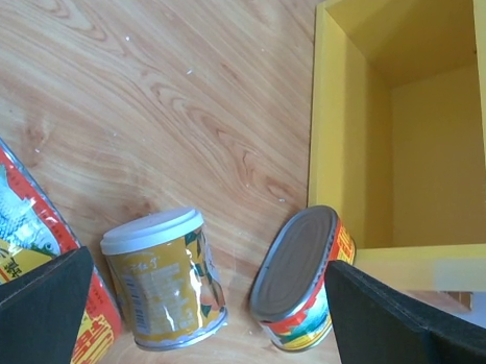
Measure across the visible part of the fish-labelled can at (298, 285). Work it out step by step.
True size ≈ 14.4 cm
Edges: (278, 348), (325, 206)
Size in pixels = √((325 - 278)² + (348 - 206)²) = 150 px
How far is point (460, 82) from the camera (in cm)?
60.4
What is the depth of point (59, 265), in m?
0.123
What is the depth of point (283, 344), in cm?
35.4
